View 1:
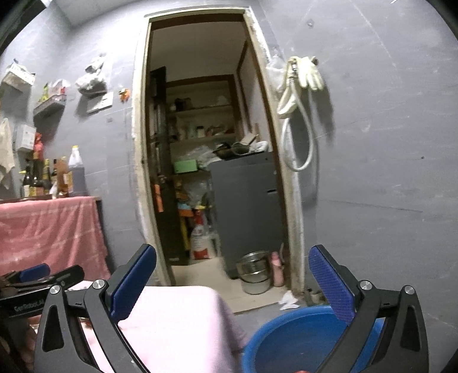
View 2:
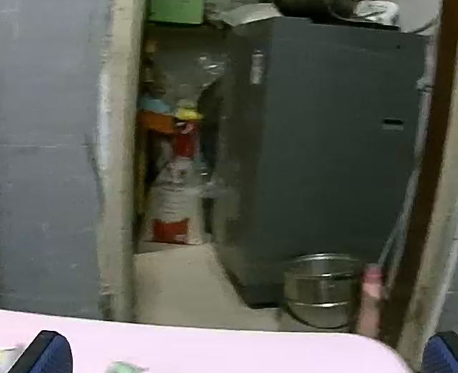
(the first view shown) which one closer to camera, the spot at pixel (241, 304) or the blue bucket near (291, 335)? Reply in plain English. Comparing the spot at pixel (241, 304) and the blue bucket near (291, 335), the smaller distance from the camera belongs to the blue bucket near (291, 335).
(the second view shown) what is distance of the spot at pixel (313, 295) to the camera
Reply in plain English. The camera sees the spot at pixel (313, 295) at a depth of 105.2 centimetres.
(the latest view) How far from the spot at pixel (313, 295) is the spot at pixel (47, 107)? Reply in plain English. The actual distance between the spot at pixel (47, 107) and the spot at pixel (313, 295) is close to 75.0 centimetres.
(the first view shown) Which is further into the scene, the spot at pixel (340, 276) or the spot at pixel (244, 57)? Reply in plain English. As for the spot at pixel (340, 276) and the spot at pixel (244, 57), the farther away is the spot at pixel (244, 57).
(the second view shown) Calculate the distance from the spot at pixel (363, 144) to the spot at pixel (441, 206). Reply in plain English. The 3D distance between the spot at pixel (363, 144) and the spot at pixel (441, 206) comes to 36.3 centimetres.
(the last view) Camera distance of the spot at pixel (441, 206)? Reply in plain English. The camera depth at the spot at pixel (441, 206) is 90.6 centimetres.
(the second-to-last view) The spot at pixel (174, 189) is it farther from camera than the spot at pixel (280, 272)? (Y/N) Y
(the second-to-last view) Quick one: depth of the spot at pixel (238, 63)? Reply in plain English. Judging by eye, the spot at pixel (238, 63) is 184.8 centimetres from the camera.
